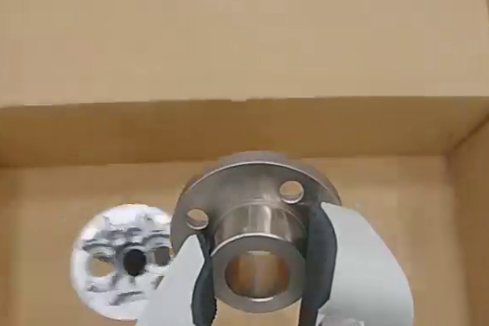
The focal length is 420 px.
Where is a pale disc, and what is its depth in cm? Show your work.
Pixel: (118, 271)
Endpoints: (90, 309), (148, 205)
Apparent span = sqrt((148 - 90)^2 + (309 - 205)^2) = 119 px
Physical span ≈ 5.6 cm
Depth = focal length * physical span / apparent span = 420 * 5.6 / 119 = 19.8 cm
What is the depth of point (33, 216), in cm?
26.5
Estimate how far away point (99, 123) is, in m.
0.231
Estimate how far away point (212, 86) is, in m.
0.219
